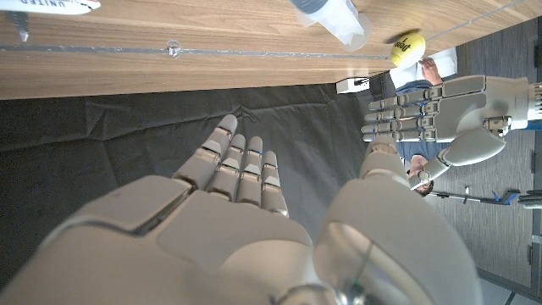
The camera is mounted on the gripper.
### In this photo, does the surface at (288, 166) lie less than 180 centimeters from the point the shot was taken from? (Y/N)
Y

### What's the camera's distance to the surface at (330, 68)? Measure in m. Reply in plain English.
The surface at (330, 68) lies at roughly 0.615 meters from the camera.

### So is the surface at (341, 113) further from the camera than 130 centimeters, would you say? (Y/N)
N

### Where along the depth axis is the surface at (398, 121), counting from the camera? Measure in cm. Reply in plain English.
In this image, the depth of the surface at (398, 121) is roughly 33.7 centimeters.

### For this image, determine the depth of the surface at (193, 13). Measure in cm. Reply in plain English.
The surface at (193, 13) has a depth from the camera of 24.4 centimeters.

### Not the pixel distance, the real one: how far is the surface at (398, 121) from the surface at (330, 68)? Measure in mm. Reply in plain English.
The 3D distance between the surface at (398, 121) and the surface at (330, 68) comes to 352 millimeters.

